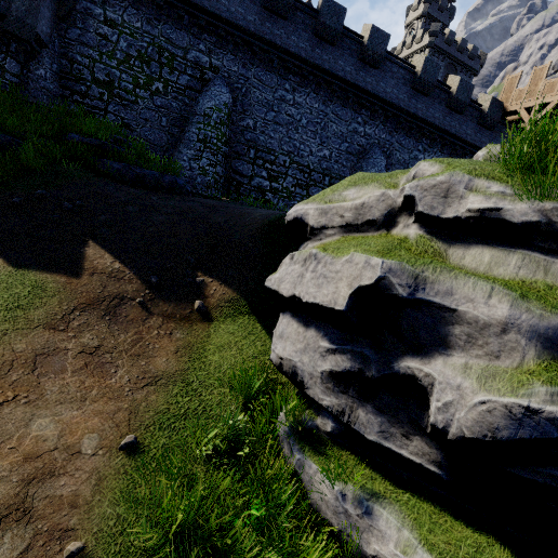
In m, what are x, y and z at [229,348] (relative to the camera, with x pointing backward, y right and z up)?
(-8.19, -1.15, -1.64)

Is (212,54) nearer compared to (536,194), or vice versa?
(536,194)

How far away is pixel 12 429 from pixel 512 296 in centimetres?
688

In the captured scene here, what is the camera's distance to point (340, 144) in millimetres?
21548

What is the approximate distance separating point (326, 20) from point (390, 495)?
71.9ft

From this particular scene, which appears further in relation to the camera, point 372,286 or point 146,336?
point 146,336

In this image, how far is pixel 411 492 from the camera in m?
4.84

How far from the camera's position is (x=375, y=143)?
22.3 m

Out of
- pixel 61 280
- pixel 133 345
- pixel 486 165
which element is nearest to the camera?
pixel 486 165

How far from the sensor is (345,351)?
5.05 meters

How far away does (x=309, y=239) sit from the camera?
264 inches

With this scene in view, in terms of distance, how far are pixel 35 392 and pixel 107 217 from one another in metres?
5.96

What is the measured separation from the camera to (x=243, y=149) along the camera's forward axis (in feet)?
65.2

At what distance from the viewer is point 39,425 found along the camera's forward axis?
17.3 feet

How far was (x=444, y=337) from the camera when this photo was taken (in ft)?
13.7

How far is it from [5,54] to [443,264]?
59.1ft

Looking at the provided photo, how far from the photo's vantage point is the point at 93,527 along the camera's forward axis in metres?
4.44

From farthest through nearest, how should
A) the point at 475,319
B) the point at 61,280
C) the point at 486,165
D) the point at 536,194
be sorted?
the point at 61,280 > the point at 486,165 > the point at 536,194 > the point at 475,319

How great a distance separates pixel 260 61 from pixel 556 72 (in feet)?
293

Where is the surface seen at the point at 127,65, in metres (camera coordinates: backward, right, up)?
(-17.32, -7.43, 10.49)

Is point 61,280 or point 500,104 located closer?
point 61,280

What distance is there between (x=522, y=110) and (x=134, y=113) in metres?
23.7

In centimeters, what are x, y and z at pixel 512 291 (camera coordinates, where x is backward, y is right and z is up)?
(-393, 271, -14)
